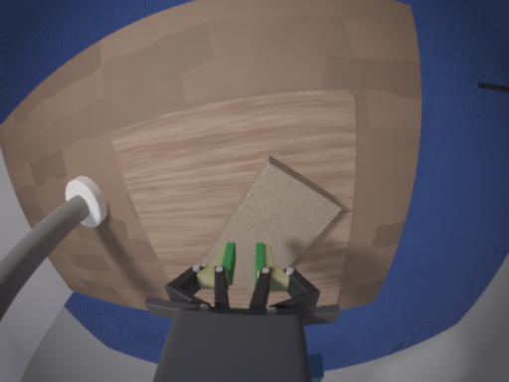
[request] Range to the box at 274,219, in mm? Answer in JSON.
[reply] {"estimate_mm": 236}
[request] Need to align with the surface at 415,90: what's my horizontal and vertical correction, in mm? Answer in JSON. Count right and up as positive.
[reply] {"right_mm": 212, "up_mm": 150}
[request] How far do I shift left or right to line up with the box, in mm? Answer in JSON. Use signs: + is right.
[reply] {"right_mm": 28}
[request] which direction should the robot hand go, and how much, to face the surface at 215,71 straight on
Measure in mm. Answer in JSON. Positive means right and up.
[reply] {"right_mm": -40, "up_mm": 148}
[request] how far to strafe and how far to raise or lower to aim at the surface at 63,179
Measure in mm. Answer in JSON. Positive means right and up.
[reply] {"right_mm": -350, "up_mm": 19}
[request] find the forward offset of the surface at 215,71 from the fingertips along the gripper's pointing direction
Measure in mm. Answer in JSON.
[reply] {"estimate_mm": 109}
